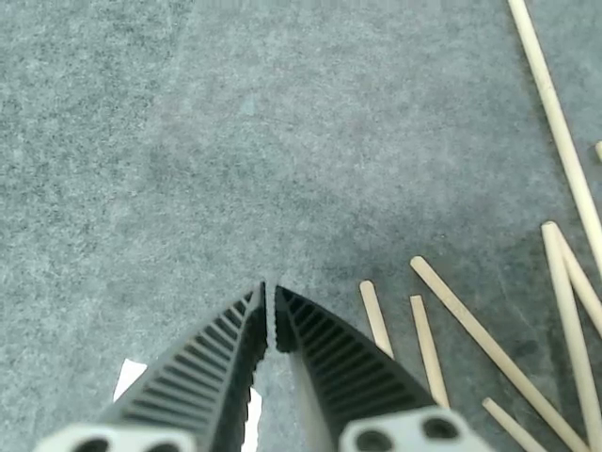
Query: If I drew a straight line from the spot at pixel (331, 428) to the spot at pixel (364, 74), how long would it be?
[A] 11.1 centimetres [B] 16.2 centimetres
Result: B
Query: What is the depth value of the spot at pixel (543, 423)?
[A] 67.3 centimetres [B] 17.0 centimetres [C] 33.9 centimetres [D] 8.6 centimetres
Result: B
Query: Depth reading at the spot at pixel (364, 74)?
[A] 37.6 centimetres [B] 71.7 centimetres [C] 19.7 centimetres
Result: C
Query: Depth to the spot at pixel (331, 428), please.
[A] 3.9 centimetres [B] 7.7 centimetres
Result: B
Query: How far into the scene is the spot at pixel (118, 63), counting from the camera?
[A] 20.8 centimetres [B] 37.4 centimetres
Result: A
Query: If I'm looking through this camera, how far away is the spot at pixel (32, 144)?
[A] 20.5 centimetres [B] 29.7 centimetres [C] 43.1 centimetres [D] 14.1 centimetres
Result: A
